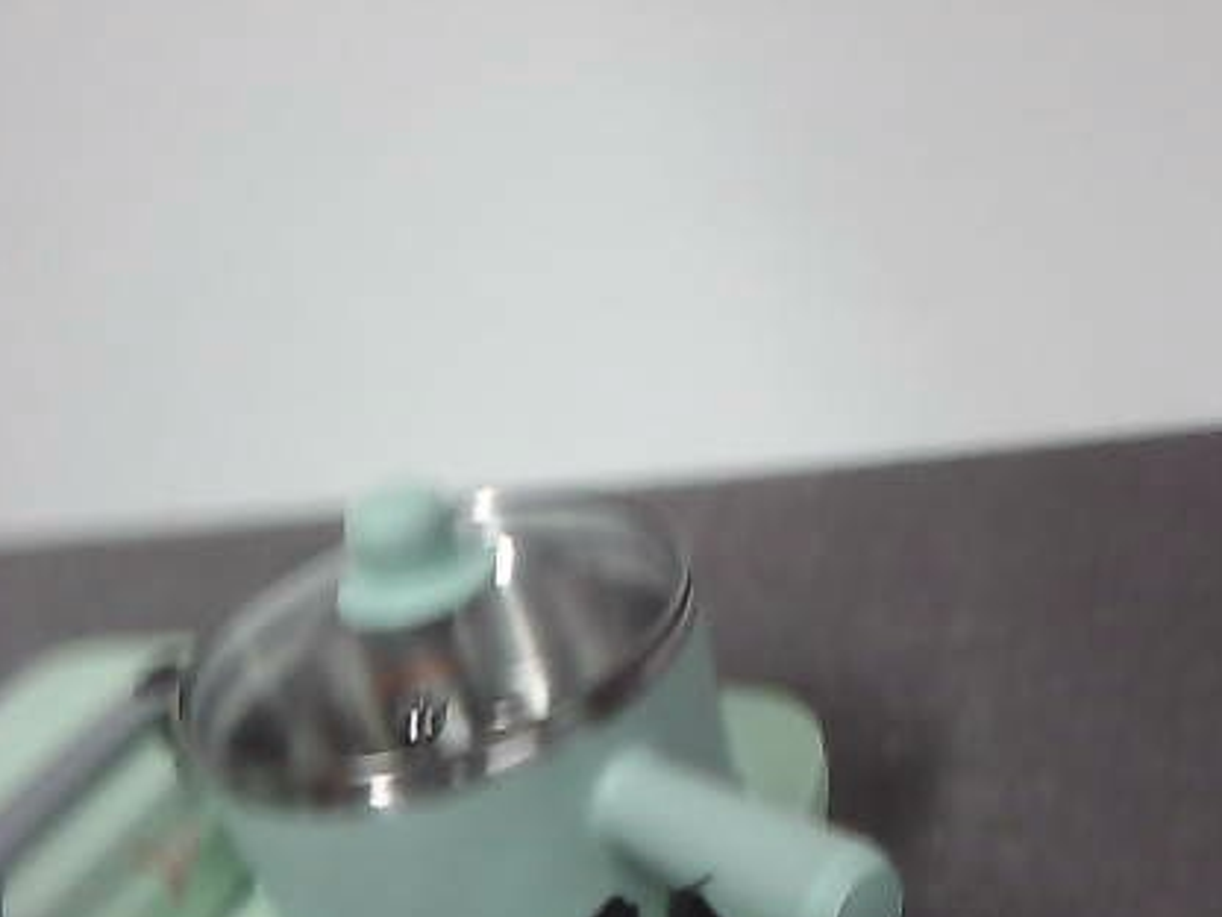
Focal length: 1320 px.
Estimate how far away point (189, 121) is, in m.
0.803
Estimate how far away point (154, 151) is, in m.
0.821
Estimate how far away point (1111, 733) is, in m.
0.507
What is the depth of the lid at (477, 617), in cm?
38.9
